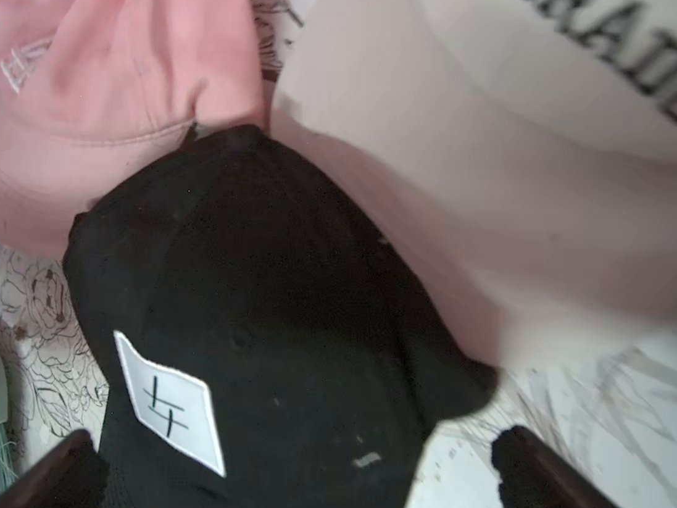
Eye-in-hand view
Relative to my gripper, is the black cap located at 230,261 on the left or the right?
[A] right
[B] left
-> B
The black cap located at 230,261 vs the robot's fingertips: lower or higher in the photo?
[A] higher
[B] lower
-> A
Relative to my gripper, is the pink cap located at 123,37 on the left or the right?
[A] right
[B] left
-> B
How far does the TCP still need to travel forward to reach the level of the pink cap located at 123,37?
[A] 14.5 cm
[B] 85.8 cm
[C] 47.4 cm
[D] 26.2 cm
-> A
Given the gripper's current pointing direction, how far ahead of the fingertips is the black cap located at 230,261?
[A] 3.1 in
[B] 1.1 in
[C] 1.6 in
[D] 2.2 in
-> D
